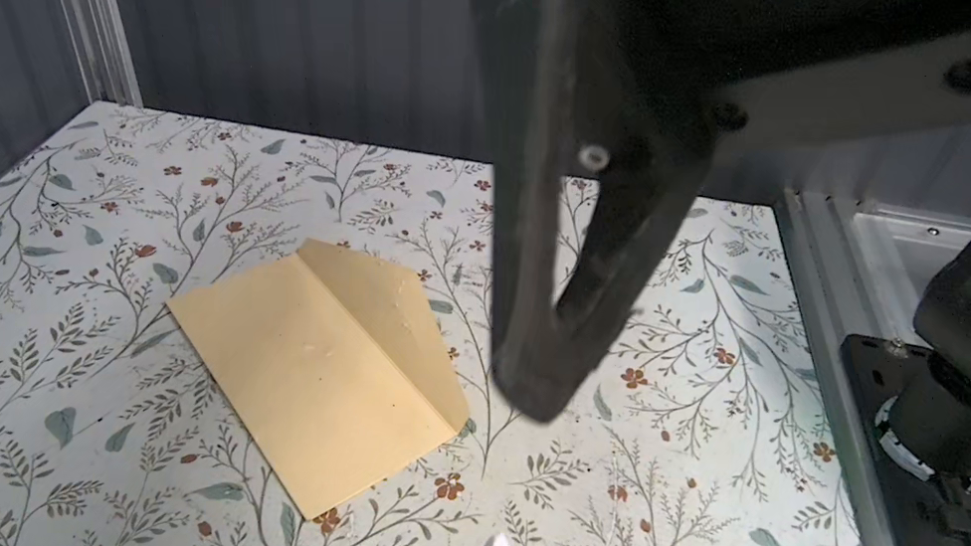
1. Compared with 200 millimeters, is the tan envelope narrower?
yes
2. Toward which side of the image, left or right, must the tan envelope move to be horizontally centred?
right
